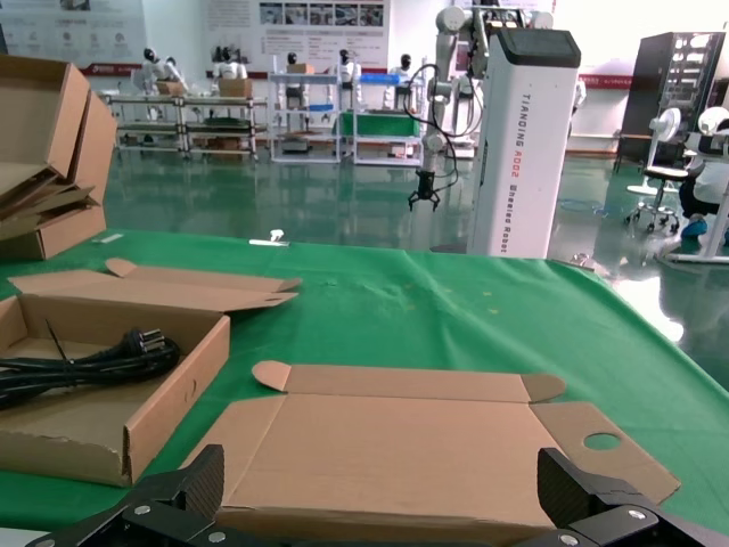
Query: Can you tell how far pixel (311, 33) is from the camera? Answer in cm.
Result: 542.4 cm
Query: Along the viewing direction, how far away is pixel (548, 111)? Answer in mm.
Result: 1361 mm
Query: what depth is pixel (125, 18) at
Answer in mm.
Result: 5209 mm
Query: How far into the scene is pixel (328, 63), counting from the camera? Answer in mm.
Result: 5518 mm
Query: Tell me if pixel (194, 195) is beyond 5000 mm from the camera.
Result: no
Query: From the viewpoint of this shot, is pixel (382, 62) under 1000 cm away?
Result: yes
